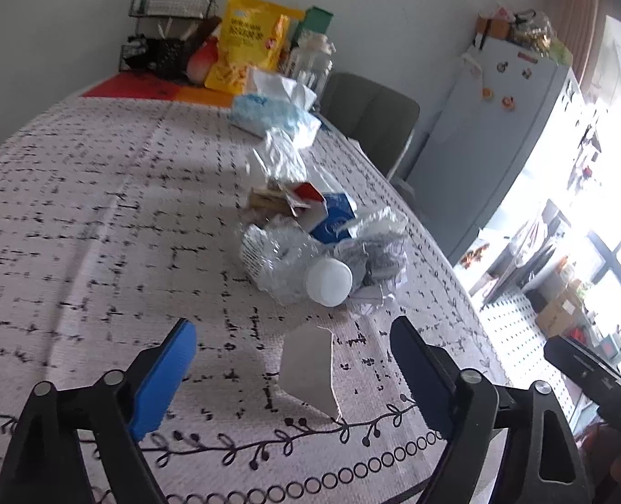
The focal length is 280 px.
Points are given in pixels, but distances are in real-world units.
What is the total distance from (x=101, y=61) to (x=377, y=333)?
1154 millimetres

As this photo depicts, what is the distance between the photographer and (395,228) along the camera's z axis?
27.2cm

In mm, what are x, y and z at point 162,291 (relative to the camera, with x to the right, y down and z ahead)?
(-104, 29, 178)

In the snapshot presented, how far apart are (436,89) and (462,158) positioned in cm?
36.3

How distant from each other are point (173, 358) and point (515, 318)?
2.523 meters

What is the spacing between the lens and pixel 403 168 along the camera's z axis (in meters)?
1.379

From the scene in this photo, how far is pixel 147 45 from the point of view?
597 mm

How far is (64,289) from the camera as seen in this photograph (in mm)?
140

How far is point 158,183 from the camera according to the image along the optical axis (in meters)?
0.262

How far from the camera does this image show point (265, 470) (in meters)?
0.118

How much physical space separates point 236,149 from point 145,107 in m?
0.235

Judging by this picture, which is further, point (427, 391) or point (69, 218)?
point (69, 218)

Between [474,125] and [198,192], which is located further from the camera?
[474,125]

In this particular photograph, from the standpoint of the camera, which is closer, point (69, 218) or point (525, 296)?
point (69, 218)

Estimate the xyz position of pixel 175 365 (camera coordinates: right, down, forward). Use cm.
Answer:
(-4.7, 4.1, 8.5)

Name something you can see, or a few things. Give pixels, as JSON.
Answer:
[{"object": "crushed clear plastic bottle", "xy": [292, 259]}]

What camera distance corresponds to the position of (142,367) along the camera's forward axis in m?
0.070

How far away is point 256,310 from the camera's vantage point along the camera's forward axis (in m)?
0.200
